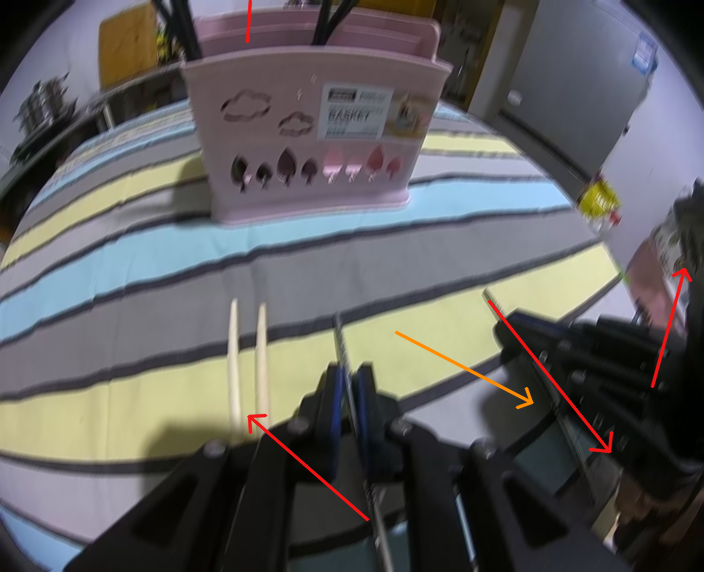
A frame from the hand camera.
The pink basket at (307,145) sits 13.3 centimetres from the camera.
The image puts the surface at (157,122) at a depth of 25.7 centimetres.
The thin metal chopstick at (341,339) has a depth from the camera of 13.3 centimetres.
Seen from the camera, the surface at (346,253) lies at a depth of 16.0 centimetres.
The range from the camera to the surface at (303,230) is 16.4 centimetres.
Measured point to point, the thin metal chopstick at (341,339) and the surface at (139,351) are 11.1 centimetres apart.
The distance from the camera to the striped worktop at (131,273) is 13.3 centimetres.
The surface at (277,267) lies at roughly 14.9 centimetres from the camera.
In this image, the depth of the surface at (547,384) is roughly 13.0 centimetres.
